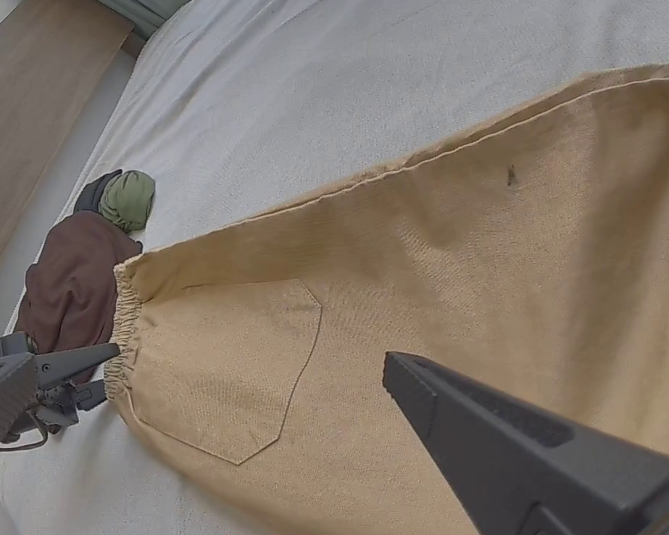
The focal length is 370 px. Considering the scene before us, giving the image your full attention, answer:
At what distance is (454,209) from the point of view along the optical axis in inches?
7.95

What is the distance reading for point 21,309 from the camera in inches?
18.49

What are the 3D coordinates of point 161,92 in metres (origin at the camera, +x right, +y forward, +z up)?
(-0.362, 0.691, 0.375)

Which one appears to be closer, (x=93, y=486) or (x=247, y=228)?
(x=247, y=228)

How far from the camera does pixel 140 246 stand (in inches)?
18.68

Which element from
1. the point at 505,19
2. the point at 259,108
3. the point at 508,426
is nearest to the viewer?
the point at 508,426

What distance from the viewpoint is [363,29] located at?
351mm

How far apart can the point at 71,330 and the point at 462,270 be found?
48.3cm

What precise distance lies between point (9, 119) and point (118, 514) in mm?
1030

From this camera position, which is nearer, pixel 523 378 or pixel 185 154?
pixel 523 378

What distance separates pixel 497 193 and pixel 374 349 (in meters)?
0.102

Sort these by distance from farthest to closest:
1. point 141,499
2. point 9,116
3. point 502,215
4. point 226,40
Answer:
point 9,116
point 226,40
point 141,499
point 502,215

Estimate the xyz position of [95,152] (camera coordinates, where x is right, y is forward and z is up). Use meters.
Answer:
(-0.636, 0.838, 0.294)

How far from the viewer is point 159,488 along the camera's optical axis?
0.280 metres

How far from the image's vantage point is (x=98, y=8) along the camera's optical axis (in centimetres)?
94.7

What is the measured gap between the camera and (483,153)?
189 millimetres

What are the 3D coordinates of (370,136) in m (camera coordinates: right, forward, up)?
(0.033, 0.299, 0.103)

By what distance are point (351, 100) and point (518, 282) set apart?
227 millimetres

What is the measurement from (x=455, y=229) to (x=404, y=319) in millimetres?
54

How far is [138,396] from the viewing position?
260 mm

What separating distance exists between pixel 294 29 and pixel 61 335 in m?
0.541

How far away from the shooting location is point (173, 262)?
0.969 feet

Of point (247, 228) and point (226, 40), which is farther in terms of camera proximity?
point (226, 40)
